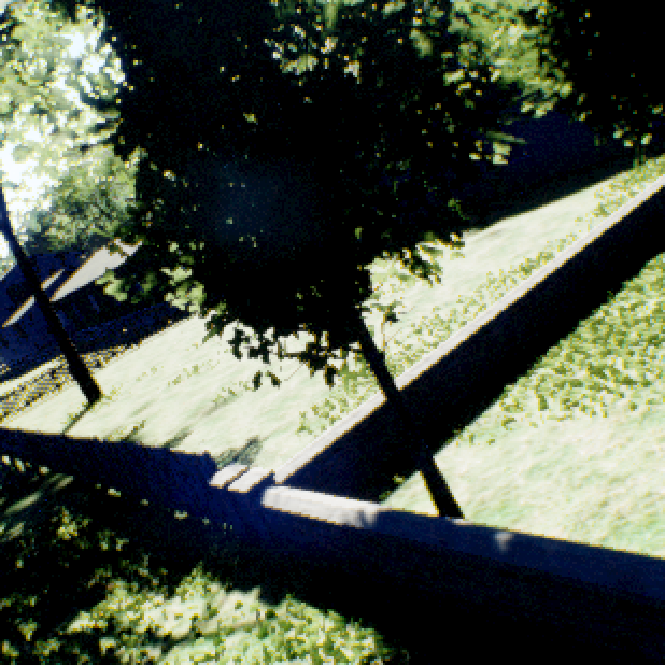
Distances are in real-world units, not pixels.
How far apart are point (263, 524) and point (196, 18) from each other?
18.2 feet

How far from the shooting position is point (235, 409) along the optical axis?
51.0ft

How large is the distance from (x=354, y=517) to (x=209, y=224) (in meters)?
3.13

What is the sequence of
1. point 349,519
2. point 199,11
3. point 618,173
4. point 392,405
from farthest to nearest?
point 618,173
point 392,405
point 349,519
point 199,11

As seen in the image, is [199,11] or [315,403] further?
[315,403]

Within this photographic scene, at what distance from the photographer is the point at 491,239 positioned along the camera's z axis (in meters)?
20.7

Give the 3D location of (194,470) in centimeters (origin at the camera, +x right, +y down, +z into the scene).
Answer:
(-199, 195, 955)

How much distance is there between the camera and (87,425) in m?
21.9

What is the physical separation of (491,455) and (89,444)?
329 inches

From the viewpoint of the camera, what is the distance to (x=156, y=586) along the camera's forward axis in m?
8.72

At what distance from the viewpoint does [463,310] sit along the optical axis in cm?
1477

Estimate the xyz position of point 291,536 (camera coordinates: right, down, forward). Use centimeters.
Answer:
(-52, 235, 791)

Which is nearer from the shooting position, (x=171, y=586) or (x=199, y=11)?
(x=199, y=11)

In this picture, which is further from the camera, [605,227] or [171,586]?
[605,227]

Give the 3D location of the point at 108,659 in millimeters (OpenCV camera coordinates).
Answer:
(-2611, 3777, 7678)

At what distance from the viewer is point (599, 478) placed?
282 inches

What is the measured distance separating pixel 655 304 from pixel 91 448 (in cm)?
1023

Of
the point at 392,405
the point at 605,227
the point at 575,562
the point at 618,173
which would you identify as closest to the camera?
the point at 575,562

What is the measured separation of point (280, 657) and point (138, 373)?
22399 mm

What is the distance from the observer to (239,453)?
1259cm

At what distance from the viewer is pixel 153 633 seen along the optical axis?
309 inches

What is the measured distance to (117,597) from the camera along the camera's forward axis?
893cm

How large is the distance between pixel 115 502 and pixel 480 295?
28.7ft
